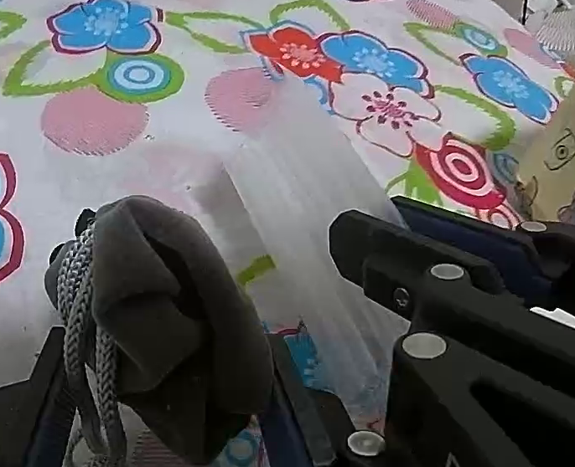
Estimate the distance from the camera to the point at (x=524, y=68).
14.7 inches.
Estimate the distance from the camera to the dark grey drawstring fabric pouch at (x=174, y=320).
3.3 inches.
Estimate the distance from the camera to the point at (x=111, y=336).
3.1 inches.
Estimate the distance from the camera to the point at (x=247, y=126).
9.9 inches.
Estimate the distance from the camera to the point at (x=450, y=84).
12.7 inches.
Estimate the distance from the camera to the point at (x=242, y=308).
3.7 inches.
